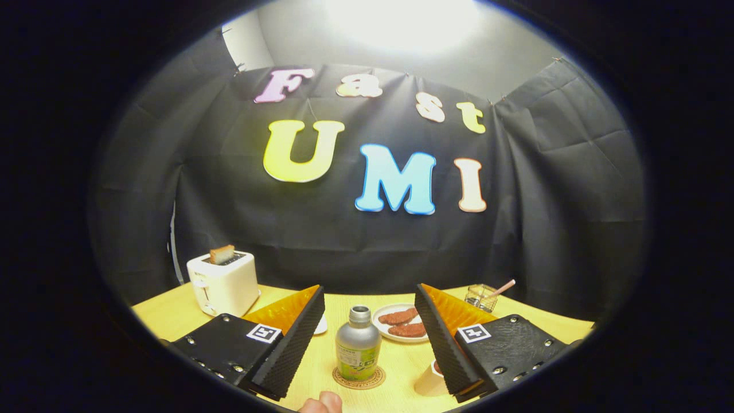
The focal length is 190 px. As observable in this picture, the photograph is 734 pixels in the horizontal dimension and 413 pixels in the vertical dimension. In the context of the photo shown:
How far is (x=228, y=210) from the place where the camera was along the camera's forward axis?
0.55 m

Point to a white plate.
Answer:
[379,326]

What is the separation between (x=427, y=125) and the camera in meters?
0.77

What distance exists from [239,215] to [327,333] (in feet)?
1.76

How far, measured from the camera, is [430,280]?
2.265ft

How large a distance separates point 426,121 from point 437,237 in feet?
2.02

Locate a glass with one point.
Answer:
(480, 296)

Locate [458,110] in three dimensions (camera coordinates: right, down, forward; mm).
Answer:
(493, -682, 842)

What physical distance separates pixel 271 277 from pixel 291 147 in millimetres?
553

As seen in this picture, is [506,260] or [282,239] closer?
[282,239]

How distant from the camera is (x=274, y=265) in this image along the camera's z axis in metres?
0.57

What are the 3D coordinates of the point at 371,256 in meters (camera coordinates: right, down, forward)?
(-0.003, 0.171, 0.647)

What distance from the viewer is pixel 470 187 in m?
0.78

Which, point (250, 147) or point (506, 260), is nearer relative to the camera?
point (250, 147)

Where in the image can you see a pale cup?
(428,381)

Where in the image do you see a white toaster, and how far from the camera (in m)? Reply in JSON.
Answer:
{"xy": [223, 282], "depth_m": 0.264}

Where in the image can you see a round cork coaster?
[375,381]

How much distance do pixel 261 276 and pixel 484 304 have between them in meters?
0.74

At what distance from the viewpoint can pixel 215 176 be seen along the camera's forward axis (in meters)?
0.54

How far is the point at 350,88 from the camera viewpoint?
0.71 meters

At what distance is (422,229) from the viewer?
0.70m

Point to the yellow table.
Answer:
(172, 318)
